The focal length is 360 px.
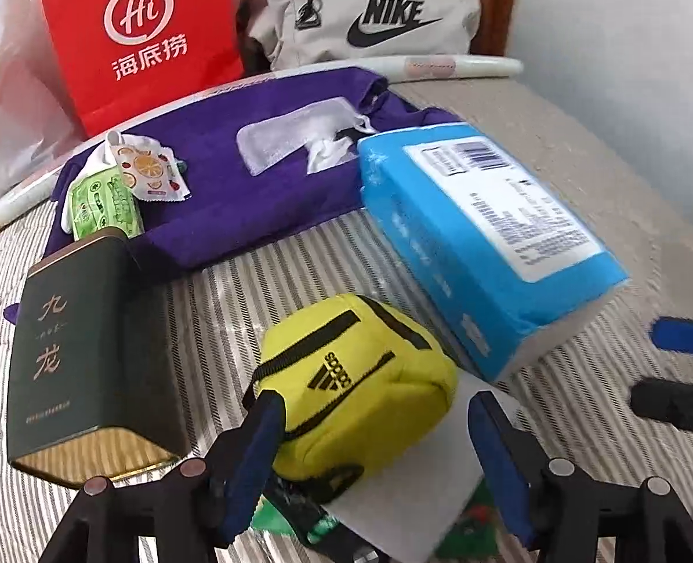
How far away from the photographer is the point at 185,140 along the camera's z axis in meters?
0.32

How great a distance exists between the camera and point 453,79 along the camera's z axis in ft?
1.45

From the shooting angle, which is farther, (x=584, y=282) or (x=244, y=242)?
(x=244, y=242)

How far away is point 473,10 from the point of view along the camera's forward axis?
40.2cm

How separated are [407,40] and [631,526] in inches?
20.33

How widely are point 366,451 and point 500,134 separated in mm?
358

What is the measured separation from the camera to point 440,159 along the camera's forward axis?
0.635ft

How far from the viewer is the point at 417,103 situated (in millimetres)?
381

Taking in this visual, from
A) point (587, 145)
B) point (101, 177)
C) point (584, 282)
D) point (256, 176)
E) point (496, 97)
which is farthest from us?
point (496, 97)

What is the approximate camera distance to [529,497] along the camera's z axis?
0.196ft

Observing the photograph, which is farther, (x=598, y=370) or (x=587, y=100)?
(x=587, y=100)

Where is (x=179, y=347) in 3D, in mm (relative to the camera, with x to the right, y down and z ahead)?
(-99, 37, 191)

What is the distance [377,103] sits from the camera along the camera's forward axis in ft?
1.05

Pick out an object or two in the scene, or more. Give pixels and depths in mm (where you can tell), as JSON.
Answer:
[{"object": "green packet", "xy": [470, 538], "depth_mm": 122}, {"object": "yellow pouch", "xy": [354, 373]}, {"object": "bed", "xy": [586, 147], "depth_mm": 345}, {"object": "dark green box", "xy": [82, 362], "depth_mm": 116}, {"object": "white foam block", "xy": [412, 507], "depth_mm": 117}]

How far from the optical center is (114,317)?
13.7 cm

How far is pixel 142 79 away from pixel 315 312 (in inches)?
15.52

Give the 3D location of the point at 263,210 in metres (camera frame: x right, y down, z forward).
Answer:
(-0.052, -0.045, 0.216)

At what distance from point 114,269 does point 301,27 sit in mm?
379
